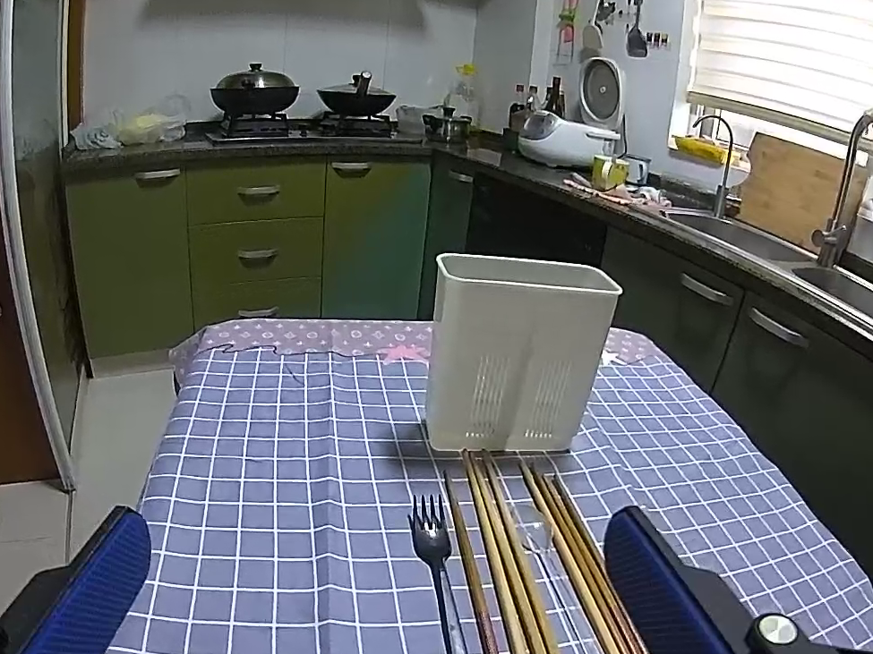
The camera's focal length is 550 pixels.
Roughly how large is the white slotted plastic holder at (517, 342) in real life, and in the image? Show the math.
Real size ≈ 16.5 cm
Edges: (514, 450), (530, 259)
Size in the image = √((530 - 514)² + (450 - 259)²) = 192 px
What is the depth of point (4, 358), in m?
1.14
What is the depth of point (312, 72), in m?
2.08
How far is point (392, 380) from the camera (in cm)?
57.0
